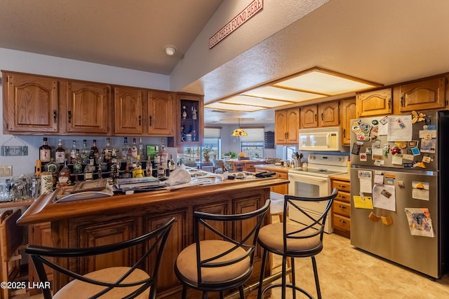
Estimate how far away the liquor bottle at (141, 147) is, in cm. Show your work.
Edge pixels: (140, 137), (141, 160)
Real size ≈ 33.2 cm
Size in the image = √((141 − 140)² + (160 − 137)²) = 23 px
Focal length ≈ 210 px
Depth = focal length × real size ÷ size in the image = 210 × 33.2 ÷ 23 = 303.1 cm
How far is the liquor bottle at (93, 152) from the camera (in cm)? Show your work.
Edge pixels: (96, 141), (93, 164)
Real size ≈ 27.7 cm
Size in the image = √((96 − 93)² + (164 − 141)²) = 23 px
Depth = focal length × real size ÷ size in the image = 210 × 27.7 ÷ 23 = 252.9 cm
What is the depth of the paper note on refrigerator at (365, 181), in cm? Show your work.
Edge pixels: (364, 170), (365, 193)
Real size ≈ 29.5 cm
Size in the image = √((365 − 364)² + (193 − 170)²) = 23 px
Depth = focal length × real size ÷ size in the image = 210 × 29.5 ÷ 23 = 269.3 cm
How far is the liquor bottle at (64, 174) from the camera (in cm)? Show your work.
Edge pixels: (65, 160), (62, 185)
Real size ≈ 28.3 cm
Size in the image = √((65 − 62)² + (185 − 160)²) = 25 px
Depth = focal length × real size ÷ size in the image = 210 × 28.3 ÷ 25 = 237.7 cm
